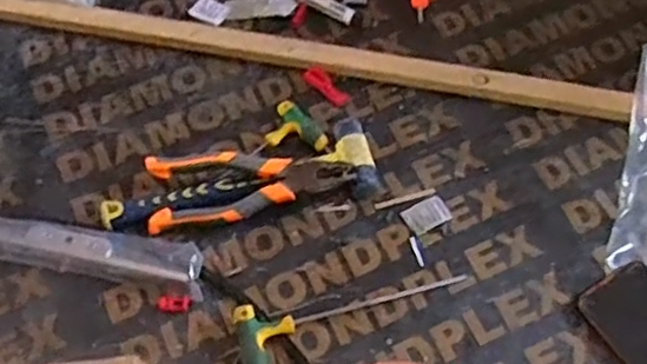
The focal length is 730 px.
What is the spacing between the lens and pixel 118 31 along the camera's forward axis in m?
0.832

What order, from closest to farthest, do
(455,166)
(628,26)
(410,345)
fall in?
1. (410,345)
2. (455,166)
3. (628,26)

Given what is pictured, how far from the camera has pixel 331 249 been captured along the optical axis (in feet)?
2.265

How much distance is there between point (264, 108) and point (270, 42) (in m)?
0.075

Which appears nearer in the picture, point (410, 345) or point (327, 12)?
point (410, 345)

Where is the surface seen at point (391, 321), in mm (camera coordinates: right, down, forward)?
(61, 125, 650)

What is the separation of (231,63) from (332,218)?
22.1 cm

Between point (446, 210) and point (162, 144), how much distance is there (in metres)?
0.295

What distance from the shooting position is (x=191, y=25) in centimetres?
82.8

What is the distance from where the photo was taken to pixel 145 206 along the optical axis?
2.300 ft

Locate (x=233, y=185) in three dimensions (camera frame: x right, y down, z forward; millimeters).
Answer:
(-84, 4, 702)

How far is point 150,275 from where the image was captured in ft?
2.201

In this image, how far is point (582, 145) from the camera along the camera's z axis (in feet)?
2.405

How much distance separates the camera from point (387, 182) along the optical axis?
724 mm

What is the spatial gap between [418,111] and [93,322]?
377 millimetres

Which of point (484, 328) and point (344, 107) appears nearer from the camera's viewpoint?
point (484, 328)

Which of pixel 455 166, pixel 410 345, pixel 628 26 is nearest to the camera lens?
pixel 410 345

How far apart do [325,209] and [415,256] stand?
9.9 centimetres

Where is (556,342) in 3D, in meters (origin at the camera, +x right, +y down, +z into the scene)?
(0.205, 0.141, 0.628)

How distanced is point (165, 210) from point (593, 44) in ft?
1.614

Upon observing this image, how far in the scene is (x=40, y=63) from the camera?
834mm

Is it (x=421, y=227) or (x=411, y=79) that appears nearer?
(x=421, y=227)

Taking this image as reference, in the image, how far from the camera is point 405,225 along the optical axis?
0.696 m
